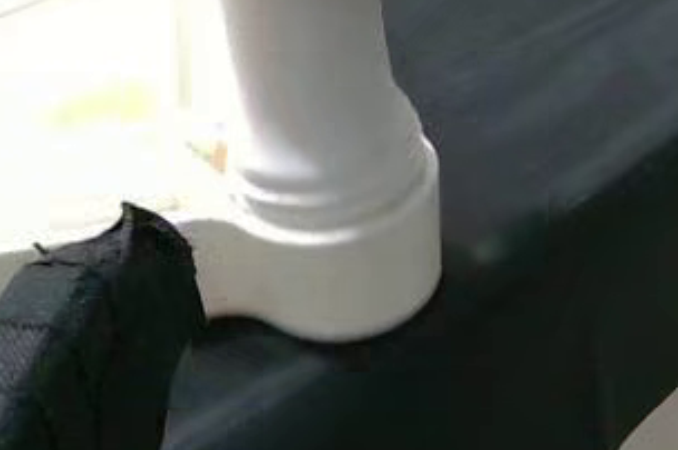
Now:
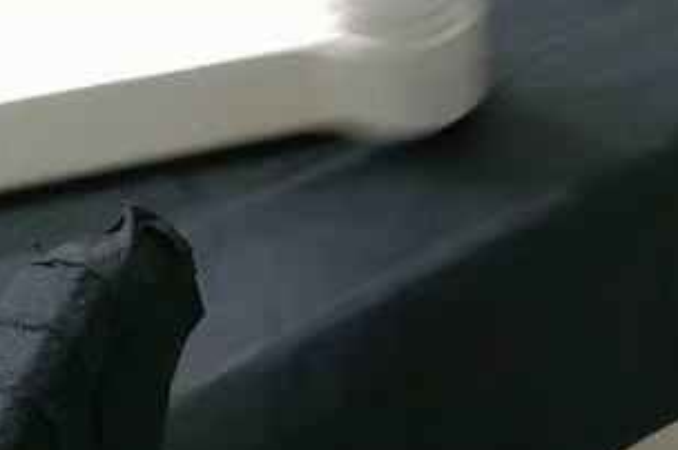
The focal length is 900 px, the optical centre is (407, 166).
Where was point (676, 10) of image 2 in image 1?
[586, 35]
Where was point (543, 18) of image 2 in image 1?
[445, 47]
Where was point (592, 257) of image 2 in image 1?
[509, 323]
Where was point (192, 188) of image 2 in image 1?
hidden
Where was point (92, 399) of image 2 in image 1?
on the gripper
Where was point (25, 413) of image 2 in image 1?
on the gripper
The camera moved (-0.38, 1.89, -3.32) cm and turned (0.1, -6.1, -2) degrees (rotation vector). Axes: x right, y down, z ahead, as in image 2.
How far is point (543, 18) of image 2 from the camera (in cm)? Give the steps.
Same point in image 1: (445, 47)
Lens distortion: small
Corrected for the turn = (445, 47) rotated by (-0.1, 6.1, 2) degrees = (546, 50)
Parallax in y = 50 - 18 = 32 px
Pixels from centre = 50 - 166 = -116 px
Depth = (focal length * move down - pixels from centre * move ahead) / parallax = (900 * 1.89 - (-116) * (-3.32)) / 32 = (1701 - 385.12) / 32 = 1315.88 / 32 = 41.1 cm
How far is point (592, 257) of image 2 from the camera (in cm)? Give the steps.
Same point in image 1: (509, 323)
Lens distortion: small
Corrected for the turn = (509, 323) rotated by (-0.1, 6.1, 2) degrees = (602, 333)
Parallax in y = 333 - 257 = 76 px
Pixels from centre = 333 - 166 = 167 px
Depth = (focal length * move down - pixels from centre * move ahead) / parallax = (900 * 1.89 - 167 * (-3.32)) / 76 = (1701 - (-554.44)) / 76 = 2255.44 / 76 = 29.7 cm
